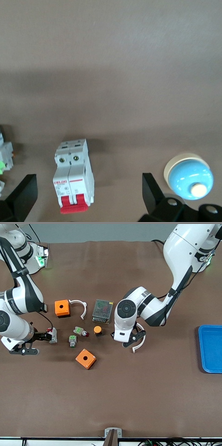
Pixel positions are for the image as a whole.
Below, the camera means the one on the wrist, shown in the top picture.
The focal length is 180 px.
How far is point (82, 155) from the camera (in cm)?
21.9
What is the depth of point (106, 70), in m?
0.23
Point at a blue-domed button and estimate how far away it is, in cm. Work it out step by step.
Pixel: (188, 175)
Endpoints: (174, 192), (204, 161)
Size in the image = √((204 − 174)² + (192 − 161)²) = 43 px
Physical size ≈ 6.2 cm
Depth = focal length × physical size ÷ size in the image = 180 × 6.2 ÷ 43 = 26.0 cm
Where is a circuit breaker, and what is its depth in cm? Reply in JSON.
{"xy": [72, 174], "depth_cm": 20.4}
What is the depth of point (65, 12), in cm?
21.3
